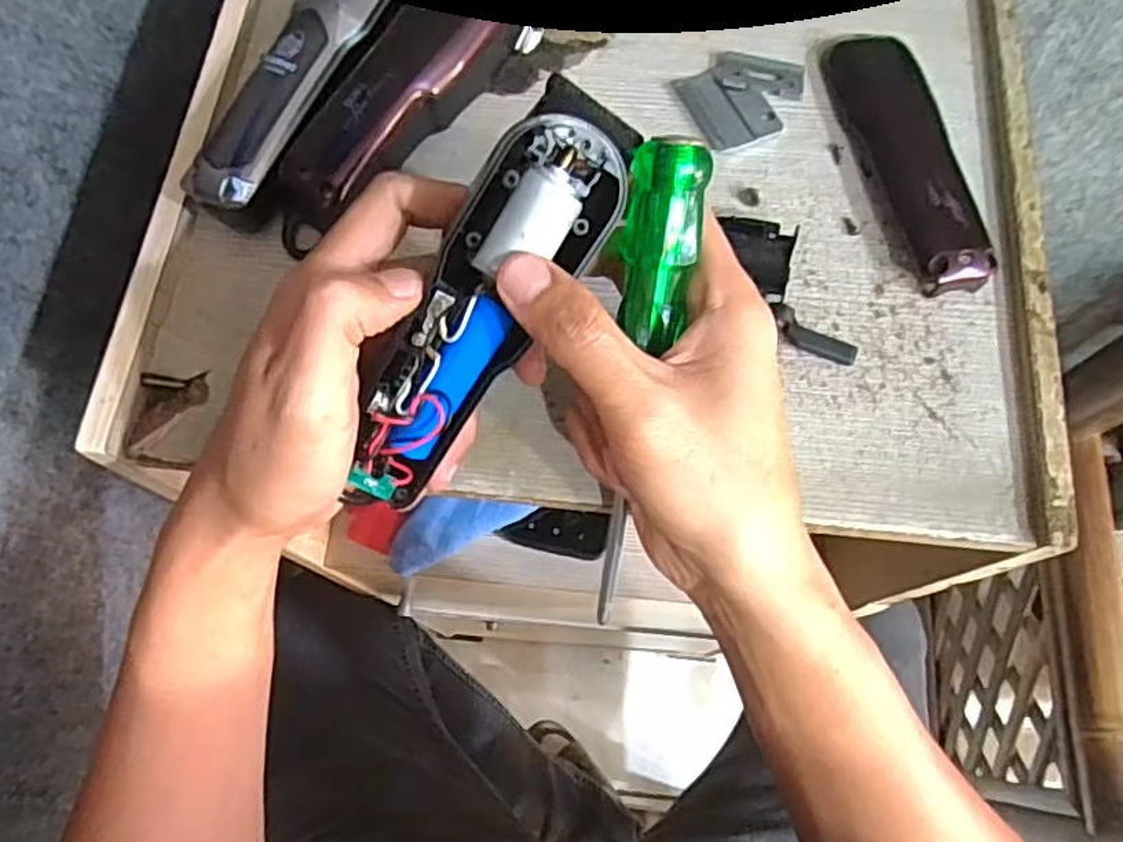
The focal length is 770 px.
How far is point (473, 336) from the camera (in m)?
0.25
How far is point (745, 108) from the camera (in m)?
0.37
